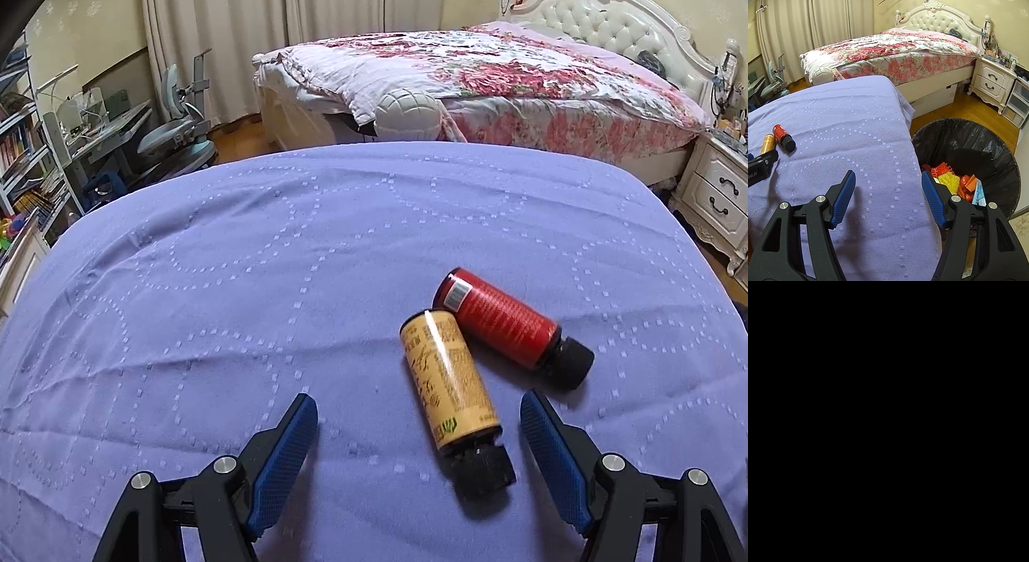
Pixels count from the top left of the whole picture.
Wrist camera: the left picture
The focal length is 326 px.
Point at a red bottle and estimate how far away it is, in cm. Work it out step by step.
Pixel: (496, 318)
Edges: (499, 354), (528, 305)
Apparent span = √((528 − 499)² + (354 − 305)²) = 57 px
Real span ≈ 2.3 cm
Depth = focal length × real span / apparent span = 326 × 2.3 / 57 = 13.2 cm
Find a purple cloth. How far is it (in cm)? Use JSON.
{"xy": [255, 286], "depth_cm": 16.1}
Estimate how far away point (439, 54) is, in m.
0.609
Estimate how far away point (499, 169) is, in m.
0.236
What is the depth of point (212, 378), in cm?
12.7
